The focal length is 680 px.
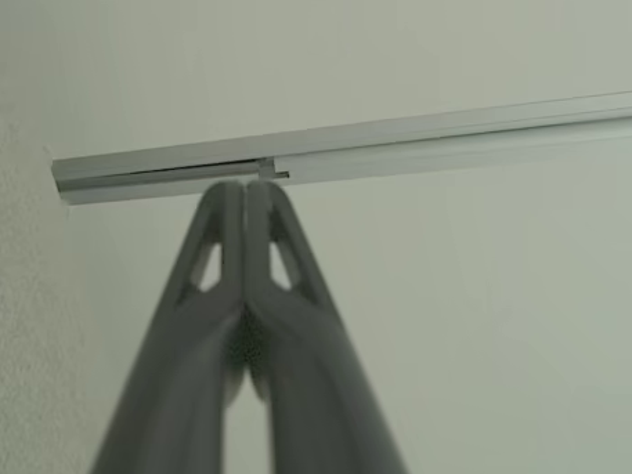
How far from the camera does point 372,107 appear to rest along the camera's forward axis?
0.73 metres

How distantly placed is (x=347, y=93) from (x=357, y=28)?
0.235 feet

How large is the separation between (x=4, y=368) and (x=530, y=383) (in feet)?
2.55

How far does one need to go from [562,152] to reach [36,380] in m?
0.61

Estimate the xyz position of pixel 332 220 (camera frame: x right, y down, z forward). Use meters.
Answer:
(0.019, -0.022, 0.808)

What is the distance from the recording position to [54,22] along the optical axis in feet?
2.18

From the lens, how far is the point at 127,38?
0.68m

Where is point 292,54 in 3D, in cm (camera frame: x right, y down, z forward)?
(-2.4, -19.2, 69.5)

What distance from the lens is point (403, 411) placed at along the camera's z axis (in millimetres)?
960

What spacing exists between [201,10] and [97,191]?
0.26 m

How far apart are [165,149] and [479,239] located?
1.259ft

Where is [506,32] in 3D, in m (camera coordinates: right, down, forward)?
(0.195, -0.211, 0.691)

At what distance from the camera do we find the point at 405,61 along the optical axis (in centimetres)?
70.4

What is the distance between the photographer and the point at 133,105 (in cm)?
72.0

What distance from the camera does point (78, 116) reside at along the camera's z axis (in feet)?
2.37

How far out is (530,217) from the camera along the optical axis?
816 millimetres

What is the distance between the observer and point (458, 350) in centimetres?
92.3
